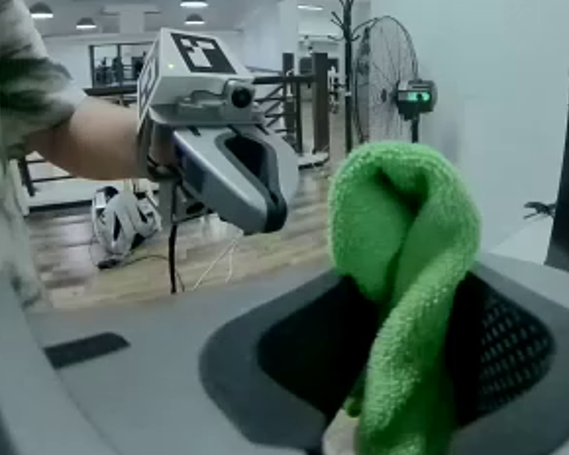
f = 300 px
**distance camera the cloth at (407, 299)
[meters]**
It's 0.09 meters away.

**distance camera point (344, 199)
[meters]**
It's 0.09 meters away.

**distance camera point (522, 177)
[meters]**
It's 0.97 meters away.

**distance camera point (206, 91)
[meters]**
It's 0.23 meters away.

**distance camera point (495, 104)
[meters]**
It's 0.97 meters away.

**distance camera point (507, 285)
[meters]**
It's 0.07 meters away.

